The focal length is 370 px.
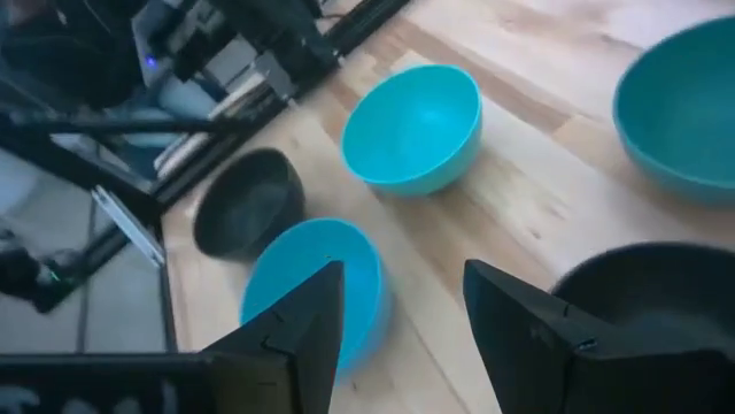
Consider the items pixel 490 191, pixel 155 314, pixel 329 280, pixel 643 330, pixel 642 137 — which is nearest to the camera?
pixel 329 280

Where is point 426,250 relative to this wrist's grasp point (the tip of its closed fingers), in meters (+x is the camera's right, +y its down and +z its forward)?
(0.048, 0.023, 0.266)

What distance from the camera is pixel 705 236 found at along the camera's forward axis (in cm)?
27.3

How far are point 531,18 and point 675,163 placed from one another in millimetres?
269

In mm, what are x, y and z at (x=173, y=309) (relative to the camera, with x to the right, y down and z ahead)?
(-270, 139, 512)

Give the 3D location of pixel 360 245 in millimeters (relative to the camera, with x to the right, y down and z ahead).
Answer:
(-8, 34, 351)

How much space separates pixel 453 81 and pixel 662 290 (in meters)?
0.258

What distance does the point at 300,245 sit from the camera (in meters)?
0.383

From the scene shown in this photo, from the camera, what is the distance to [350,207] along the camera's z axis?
45.1 centimetres

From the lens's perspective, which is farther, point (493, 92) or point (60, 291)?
point (60, 291)

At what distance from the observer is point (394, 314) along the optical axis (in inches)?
14.06

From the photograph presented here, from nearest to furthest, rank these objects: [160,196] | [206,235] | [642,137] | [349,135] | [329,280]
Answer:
[329,280] < [642,137] < [349,135] < [206,235] < [160,196]

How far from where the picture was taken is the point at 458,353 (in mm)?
313

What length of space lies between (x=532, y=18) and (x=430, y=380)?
439mm

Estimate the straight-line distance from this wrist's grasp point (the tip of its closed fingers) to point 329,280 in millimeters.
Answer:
28

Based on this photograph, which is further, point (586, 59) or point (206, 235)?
point (206, 235)

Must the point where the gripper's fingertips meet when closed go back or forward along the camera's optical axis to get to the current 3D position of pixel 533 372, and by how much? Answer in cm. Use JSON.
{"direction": "back", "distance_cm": 4.0}

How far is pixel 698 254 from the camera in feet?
0.701

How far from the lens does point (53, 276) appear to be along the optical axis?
643 millimetres

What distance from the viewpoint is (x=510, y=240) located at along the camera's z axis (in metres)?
0.340

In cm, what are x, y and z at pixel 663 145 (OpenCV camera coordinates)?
(23.9, -5.2, 30.0)

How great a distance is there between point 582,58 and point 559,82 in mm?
38

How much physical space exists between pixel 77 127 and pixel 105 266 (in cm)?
26.2

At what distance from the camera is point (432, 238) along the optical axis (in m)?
0.379

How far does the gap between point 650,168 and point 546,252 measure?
10.1cm

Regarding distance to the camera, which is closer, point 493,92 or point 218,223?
point 493,92

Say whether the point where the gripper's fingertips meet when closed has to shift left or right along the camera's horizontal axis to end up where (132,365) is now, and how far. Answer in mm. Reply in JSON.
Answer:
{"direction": "left", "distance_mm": 33}
